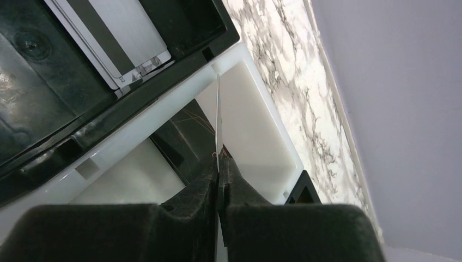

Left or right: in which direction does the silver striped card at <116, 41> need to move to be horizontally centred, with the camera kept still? right
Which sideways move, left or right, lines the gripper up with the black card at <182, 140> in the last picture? left
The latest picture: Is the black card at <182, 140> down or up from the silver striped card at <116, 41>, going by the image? down
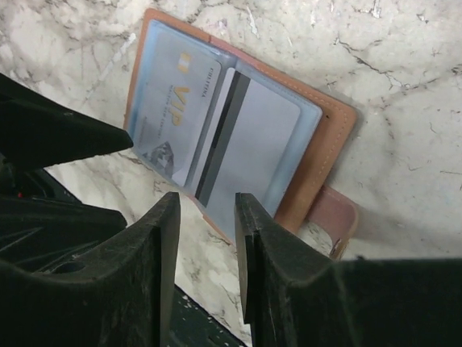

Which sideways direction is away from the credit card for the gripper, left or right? right
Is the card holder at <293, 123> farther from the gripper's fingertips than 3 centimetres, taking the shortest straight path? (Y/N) Y
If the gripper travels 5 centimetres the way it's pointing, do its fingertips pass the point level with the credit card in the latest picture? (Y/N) N
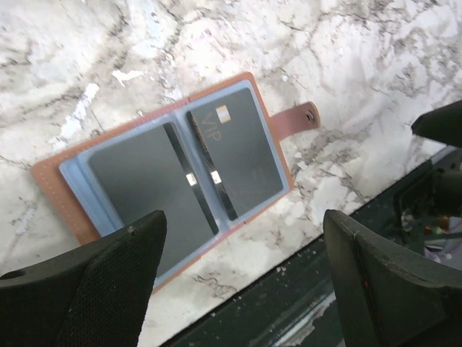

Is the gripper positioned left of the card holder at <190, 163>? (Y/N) N
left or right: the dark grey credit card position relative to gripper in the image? left
